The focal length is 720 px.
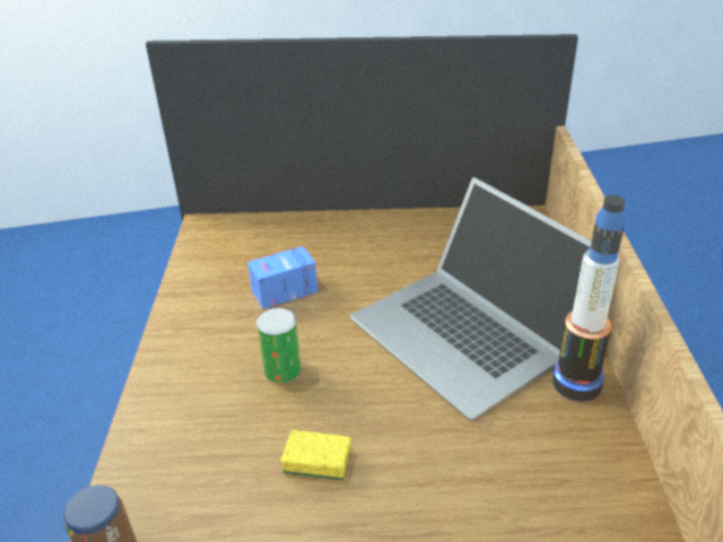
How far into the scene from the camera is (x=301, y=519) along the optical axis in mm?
1051

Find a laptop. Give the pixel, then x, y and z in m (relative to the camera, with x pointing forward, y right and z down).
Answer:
(485,304), at (1.416, 0.245, 0.066)

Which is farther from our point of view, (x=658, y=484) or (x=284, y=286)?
(x=284, y=286)

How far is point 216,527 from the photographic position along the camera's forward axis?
1.05m

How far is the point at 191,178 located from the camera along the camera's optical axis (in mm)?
1687

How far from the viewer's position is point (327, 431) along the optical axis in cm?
118.3

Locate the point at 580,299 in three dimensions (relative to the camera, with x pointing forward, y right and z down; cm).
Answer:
(111.5, 34.3, 4.5)

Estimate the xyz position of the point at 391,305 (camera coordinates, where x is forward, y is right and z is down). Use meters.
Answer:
(1.423, 0.059, 0.068)

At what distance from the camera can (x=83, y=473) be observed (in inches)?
87.90

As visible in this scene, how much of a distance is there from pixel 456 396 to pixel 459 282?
0.31 m

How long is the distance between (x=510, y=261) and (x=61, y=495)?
5.140ft

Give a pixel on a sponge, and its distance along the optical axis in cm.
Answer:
[316,455], 110.7 cm

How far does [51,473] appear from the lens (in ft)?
7.34

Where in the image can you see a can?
(583, 352)

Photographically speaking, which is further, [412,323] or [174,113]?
[174,113]

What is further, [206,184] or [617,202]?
[206,184]

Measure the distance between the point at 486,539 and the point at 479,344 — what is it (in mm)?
394

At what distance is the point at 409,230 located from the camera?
1659 mm

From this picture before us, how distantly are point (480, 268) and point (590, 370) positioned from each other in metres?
0.33

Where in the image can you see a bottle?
(608, 229)

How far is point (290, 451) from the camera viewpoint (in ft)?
3.66
